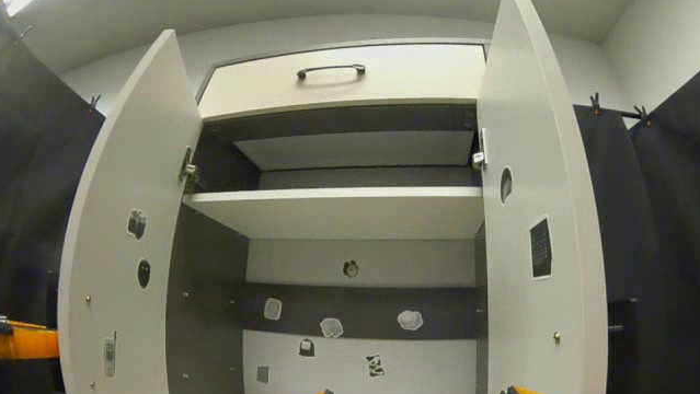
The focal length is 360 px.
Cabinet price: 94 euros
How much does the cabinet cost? The cabinet costs 94 euros.
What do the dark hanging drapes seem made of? Fabric
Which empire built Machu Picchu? The Inca Empire
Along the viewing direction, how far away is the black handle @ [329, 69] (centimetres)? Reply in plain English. The depth of the black handle @ [329, 69] is 22.7 cm.
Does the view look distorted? Yes, wide-angle distortion
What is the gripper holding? Nothing visible
